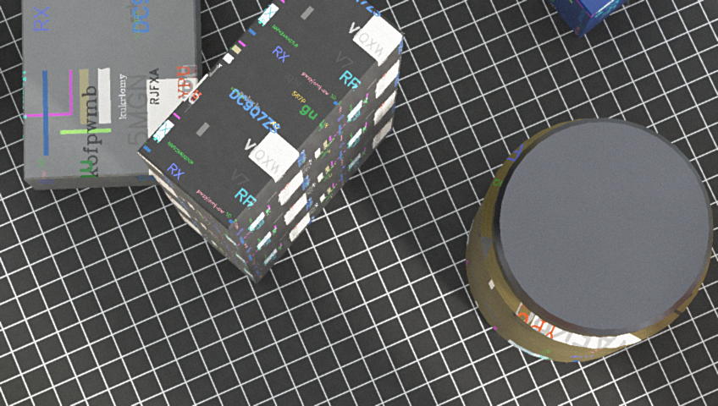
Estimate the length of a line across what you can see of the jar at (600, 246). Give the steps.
Physical size ≈ 8.6 cm
Edges: (487, 190), (695, 294)
Size in the image = √((695 − 487)² + (294 − 190)²) = 233 px
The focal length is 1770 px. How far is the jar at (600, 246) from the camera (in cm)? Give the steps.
Distance from the camera = focal length × physical size ÷ size in the image = 1770 × 8.6 ÷ 233 = 65.3 cm
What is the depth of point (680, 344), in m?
0.75
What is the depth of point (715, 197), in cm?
76.2
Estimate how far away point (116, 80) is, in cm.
73.9
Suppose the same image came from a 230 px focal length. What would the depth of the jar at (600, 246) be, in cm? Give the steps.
Distance from the camera = focal length × physical size ÷ size in the image = 230 × 8.6 ÷ 233 = 8.5 cm
